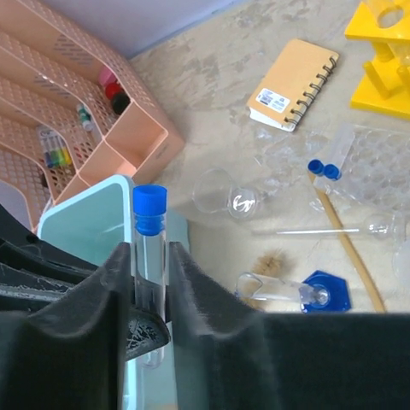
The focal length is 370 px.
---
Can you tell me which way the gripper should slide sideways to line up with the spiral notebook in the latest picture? right
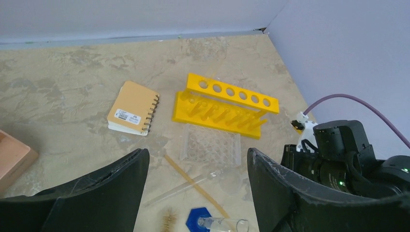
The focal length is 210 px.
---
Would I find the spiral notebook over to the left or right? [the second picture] left
